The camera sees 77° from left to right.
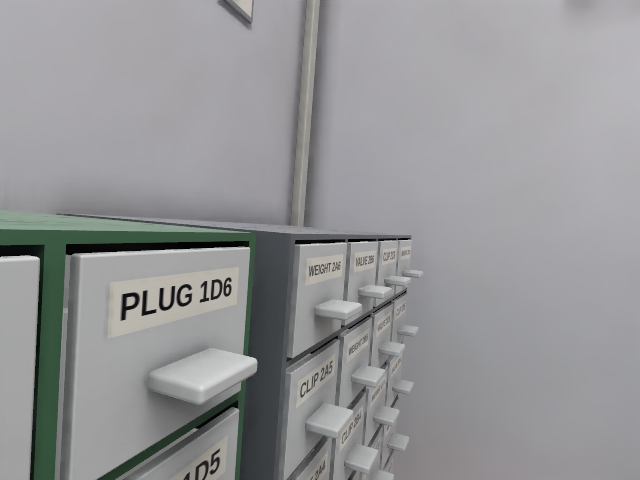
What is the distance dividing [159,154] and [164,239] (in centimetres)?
32.8

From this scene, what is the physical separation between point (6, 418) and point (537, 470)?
728 millimetres

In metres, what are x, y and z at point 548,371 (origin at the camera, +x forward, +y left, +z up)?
(0.607, -0.348, -0.200)

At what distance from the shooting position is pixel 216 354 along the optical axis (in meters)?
0.166

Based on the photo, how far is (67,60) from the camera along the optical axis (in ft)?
1.112

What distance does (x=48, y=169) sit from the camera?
1.090 ft

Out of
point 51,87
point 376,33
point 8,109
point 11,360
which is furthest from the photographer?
point 376,33

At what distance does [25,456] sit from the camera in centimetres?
10.6

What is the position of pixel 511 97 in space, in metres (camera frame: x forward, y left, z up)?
(0.624, -0.299, 0.223)

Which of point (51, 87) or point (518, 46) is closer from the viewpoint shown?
point (51, 87)

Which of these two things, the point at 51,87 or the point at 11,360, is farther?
the point at 51,87

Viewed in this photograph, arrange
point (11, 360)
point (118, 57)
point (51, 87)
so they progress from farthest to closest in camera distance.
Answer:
1. point (118, 57)
2. point (51, 87)
3. point (11, 360)

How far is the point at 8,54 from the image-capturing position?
298 mm

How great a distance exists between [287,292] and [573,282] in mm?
528

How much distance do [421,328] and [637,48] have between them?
515 mm

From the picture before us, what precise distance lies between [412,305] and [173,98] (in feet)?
1.591

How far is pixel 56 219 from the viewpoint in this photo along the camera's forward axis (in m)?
0.188

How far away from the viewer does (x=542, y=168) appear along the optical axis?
608mm

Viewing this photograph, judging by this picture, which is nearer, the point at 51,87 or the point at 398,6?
the point at 51,87

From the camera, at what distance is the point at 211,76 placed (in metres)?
0.507

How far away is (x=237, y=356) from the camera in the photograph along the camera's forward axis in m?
0.165

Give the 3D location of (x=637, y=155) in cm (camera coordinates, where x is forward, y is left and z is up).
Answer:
(56.2, -44.7, 11.9)

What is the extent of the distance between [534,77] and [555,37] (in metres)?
0.062
